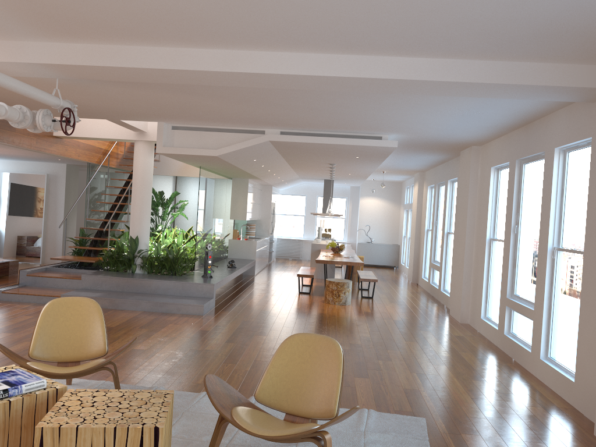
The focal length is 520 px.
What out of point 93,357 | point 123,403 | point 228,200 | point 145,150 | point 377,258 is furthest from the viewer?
point 377,258

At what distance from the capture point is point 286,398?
3216mm

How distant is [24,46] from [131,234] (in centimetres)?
471

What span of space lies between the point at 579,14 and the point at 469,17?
62 cm

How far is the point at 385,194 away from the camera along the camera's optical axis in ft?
54.1

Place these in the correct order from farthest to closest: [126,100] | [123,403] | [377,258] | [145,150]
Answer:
[377,258] → [145,150] → [126,100] → [123,403]

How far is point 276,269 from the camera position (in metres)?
13.8

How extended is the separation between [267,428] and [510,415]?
2.38 meters

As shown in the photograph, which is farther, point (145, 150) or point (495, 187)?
point (145, 150)

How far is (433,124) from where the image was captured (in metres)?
6.32

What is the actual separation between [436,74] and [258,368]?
3.11 meters

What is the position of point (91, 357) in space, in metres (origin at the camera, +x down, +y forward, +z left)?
(1.04, 3.98, 1.59)

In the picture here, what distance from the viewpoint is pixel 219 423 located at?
9.69 ft

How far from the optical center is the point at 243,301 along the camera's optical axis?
28.4ft

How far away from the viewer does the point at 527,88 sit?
161 inches

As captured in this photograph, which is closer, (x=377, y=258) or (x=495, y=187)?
(x=495, y=187)

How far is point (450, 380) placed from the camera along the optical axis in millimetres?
4997

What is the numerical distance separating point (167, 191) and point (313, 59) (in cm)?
952

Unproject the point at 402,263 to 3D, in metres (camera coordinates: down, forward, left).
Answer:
(1.20, 15.60, -3.16)

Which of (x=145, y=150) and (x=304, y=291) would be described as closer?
(x=145, y=150)

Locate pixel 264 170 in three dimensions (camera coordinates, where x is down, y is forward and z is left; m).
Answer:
(-1.08, 10.61, 0.69)

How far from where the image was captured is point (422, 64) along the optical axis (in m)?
4.05

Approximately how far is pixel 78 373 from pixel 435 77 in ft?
11.3
